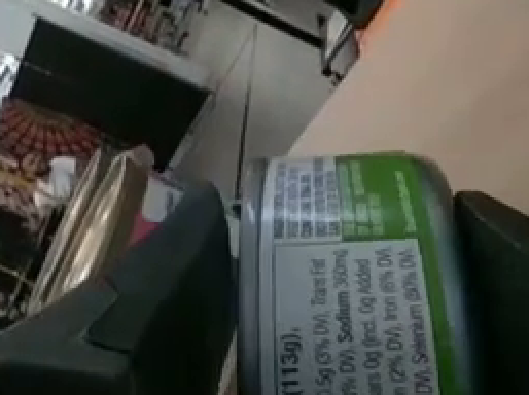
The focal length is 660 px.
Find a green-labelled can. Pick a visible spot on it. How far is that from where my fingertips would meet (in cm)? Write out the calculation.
Where the fingertips would meet: at (343, 214), depth ≈ 10.9 cm
Green-labelled can: at (346, 317), depth ≈ 8.3 cm
Ahead = object depth - fingertip depth = 8.3 - 10.9 = -2.6 cm
Right of the fingertips ≈ -0.2 cm
Down from the fingertips ≈ 0.9 cm
Total distance = √(ahead² + right² + down²) = √((-2.6)² + (-0.2)² + 0.9²) = 2.8 cm
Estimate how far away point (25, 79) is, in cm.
480.5
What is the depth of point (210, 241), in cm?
8.5
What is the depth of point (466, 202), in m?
0.10
